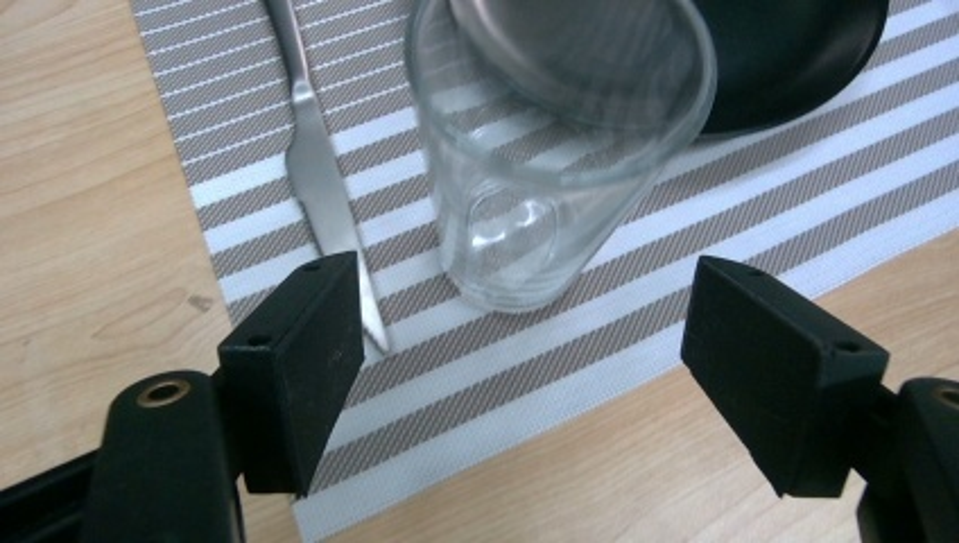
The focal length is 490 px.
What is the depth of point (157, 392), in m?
0.068
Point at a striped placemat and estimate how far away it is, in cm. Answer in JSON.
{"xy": [808, 197], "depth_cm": 21.2}
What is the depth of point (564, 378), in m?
0.187
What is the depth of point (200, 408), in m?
0.064
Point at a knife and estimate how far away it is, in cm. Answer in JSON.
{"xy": [315, 175], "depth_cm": 20.7}
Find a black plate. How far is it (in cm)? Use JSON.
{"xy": [795, 46], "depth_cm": 21.8}
